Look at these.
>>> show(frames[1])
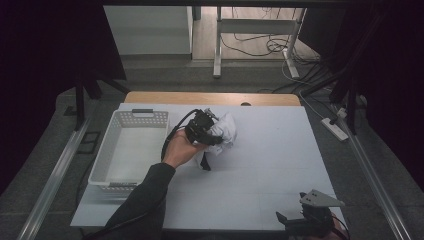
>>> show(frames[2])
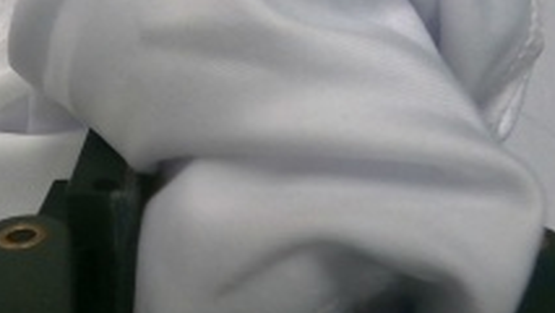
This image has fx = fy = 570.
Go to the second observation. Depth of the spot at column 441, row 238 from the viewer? 6.6 cm.
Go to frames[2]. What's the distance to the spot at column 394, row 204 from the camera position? Estimated at 6.8 cm.
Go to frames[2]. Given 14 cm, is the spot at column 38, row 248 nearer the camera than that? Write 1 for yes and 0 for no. 1
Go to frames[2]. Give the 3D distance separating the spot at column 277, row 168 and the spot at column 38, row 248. About 3.3 cm, straight-line.
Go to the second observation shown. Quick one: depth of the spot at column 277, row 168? Maybe 7.1 cm.
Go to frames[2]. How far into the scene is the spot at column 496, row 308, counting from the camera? 6.5 cm.
